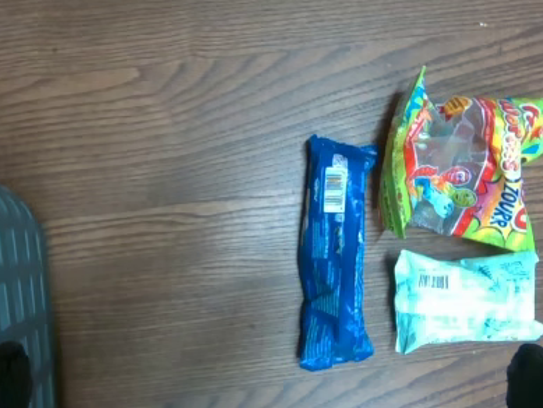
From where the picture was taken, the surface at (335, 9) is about 15.9 inches away.
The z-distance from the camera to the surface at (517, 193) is 14.5 inches.
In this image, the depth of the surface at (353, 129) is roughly 15.7 inches.
